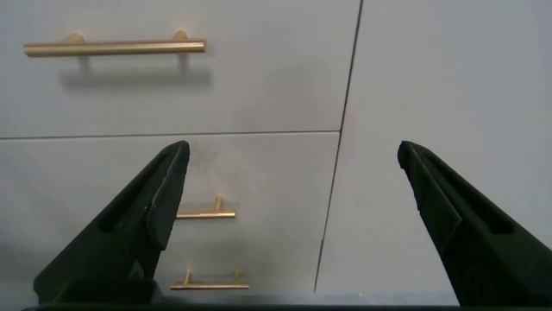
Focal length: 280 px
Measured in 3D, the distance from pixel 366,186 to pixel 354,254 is 191 mm.
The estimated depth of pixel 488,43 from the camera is 279 mm.
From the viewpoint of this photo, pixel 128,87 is 292 mm away.
